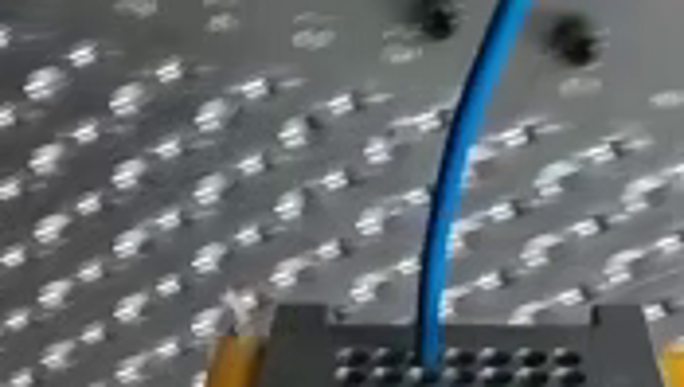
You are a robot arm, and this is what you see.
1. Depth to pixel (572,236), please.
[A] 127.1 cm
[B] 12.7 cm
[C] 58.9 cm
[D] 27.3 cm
D
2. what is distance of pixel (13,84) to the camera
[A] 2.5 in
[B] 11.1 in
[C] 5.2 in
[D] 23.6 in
B
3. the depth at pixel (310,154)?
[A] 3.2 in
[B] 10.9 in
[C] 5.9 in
B
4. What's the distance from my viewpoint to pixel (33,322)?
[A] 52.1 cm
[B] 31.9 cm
B
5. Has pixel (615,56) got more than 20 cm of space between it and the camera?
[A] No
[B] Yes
B
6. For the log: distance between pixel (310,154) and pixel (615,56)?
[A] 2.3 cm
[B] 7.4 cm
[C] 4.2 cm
B
